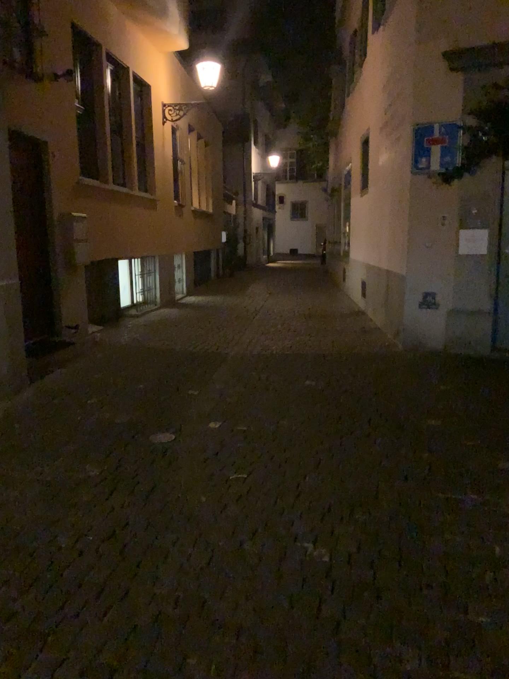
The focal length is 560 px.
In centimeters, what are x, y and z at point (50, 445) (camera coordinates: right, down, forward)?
(-139, 78, 387)

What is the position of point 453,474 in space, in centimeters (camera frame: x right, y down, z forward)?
(123, 88, 346)

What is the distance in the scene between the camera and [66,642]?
209 centimetres

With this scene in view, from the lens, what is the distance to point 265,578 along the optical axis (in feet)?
8.25

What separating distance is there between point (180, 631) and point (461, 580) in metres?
1.23

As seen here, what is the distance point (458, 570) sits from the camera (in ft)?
8.34

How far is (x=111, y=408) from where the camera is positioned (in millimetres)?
4691

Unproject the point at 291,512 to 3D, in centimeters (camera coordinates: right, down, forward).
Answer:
(21, 98, 308)

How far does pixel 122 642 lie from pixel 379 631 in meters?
0.98

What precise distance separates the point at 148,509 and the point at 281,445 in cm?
119

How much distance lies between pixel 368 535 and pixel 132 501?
4.28 ft

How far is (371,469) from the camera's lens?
141 inches

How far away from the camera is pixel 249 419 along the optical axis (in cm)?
453

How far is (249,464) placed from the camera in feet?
12.1

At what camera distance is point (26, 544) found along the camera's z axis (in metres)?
2.71

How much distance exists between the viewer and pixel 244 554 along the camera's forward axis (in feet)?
8.84
